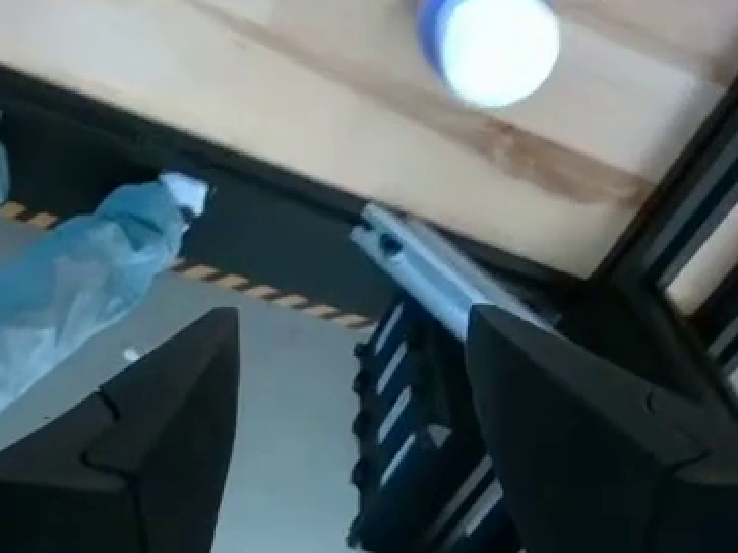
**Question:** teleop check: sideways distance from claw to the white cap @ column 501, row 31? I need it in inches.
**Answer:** 1.2 in right

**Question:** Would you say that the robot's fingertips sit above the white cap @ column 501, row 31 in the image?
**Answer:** no

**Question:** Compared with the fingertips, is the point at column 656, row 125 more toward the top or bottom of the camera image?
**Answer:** top

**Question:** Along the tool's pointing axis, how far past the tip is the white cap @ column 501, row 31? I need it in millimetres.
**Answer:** 53 mm

